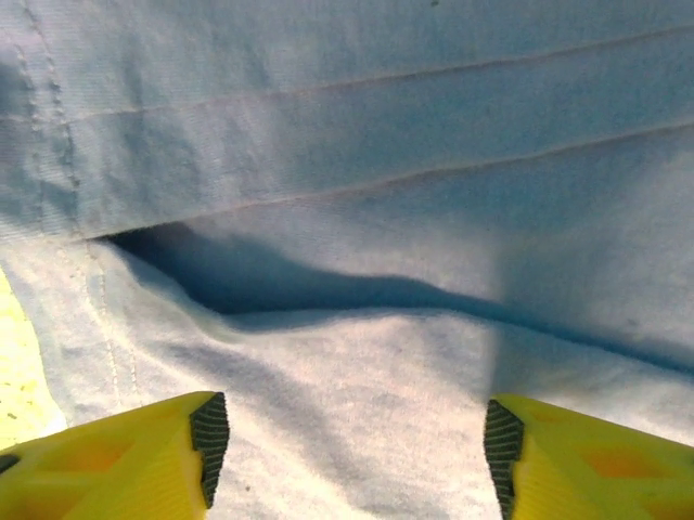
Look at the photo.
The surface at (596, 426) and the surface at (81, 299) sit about 12.3cm from each other.
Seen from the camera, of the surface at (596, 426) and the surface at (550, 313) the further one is the surface at (550, 313).
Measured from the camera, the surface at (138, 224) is 10.0cm away.
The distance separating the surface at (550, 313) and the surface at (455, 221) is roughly 3.0cm.
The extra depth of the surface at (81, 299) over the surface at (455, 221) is 2.5cm.
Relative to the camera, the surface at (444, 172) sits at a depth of 8.4cm.
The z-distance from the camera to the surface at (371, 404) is 11.5cm.
